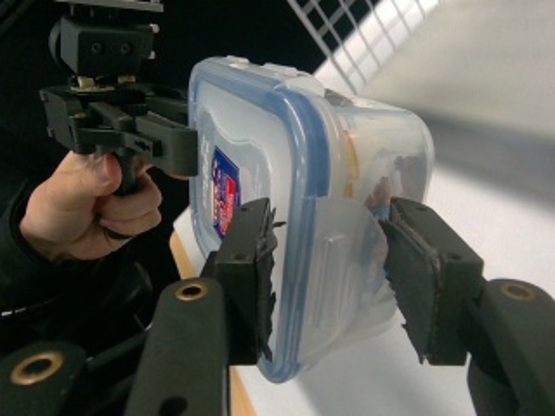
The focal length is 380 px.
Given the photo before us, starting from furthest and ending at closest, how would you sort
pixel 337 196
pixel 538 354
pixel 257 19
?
1. pixel 257 19
2. pixel 337 196
3. pixel 538 354

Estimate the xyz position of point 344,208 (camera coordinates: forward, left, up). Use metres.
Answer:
(0.090, -0.016, 0.000)

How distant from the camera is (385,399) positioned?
0.216 meters

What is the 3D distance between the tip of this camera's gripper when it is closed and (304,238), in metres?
0.024

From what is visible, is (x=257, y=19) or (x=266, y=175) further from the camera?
(x=257, y=19)

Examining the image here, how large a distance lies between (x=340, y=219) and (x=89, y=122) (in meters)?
0.178

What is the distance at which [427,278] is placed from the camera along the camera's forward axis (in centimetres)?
7.2

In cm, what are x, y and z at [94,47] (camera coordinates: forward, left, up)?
(23.6, 11.2, 9.9)

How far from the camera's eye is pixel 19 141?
1.003 meters

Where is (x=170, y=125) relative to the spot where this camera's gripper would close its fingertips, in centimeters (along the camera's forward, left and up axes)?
(8.5, 7.0, 4.9)

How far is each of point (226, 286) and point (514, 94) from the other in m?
0.279

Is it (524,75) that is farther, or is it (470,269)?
(524,75)

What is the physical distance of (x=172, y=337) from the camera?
2.21 inches

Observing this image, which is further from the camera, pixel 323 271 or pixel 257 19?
pixel 257 19

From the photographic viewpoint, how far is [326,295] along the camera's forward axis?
97mm

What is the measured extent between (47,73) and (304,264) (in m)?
1.081

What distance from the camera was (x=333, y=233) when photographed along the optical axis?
0.091m

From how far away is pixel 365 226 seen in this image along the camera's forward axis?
0.311 feet

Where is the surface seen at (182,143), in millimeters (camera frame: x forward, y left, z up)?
(191, 47, 33)

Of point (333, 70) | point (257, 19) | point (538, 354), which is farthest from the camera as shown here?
point (257, 19)

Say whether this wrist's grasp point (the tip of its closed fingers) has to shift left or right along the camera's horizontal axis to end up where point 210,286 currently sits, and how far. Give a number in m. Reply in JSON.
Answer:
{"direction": "left", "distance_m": 0.027}

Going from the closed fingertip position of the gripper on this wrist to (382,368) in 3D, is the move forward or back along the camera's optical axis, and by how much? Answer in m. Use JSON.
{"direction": "forward", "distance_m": 0.116}

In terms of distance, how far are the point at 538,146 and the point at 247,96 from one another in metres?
0.217

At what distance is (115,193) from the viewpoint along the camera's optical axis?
0.922 ft

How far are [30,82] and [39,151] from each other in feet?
0.589

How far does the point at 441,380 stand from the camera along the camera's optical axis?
0.202 meters

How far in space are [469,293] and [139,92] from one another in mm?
242
